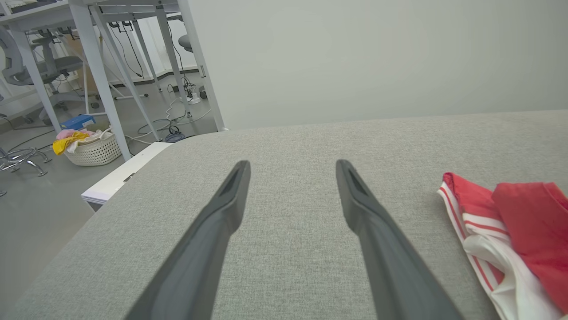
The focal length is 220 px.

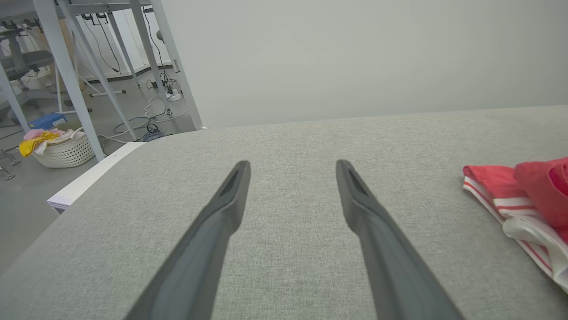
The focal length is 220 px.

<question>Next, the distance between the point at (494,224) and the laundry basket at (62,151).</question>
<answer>Roughly 151.1cm.</answer>
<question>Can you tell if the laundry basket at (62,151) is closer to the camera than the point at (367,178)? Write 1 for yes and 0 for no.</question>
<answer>0</answer>
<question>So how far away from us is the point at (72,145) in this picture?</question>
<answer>Roughly 102.0cm.</answer>
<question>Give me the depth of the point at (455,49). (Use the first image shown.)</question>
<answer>Roughly 52.3cm.</answer>
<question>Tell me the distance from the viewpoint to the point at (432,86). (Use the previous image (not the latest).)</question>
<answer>Roughly 58.0cm.</answer>
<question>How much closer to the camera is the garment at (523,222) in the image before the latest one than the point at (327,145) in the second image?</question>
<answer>16.8cm.</answer>
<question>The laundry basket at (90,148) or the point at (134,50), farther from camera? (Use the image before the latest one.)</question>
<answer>The point at (134,50).</answer>
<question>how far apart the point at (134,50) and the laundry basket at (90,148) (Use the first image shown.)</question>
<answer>Roughly 155.5cm.</answer>
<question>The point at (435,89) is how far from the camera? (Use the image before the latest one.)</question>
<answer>Roughly 58.3cm.</answer>
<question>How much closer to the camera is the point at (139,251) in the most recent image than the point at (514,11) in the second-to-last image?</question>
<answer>24.5cm.</answer>
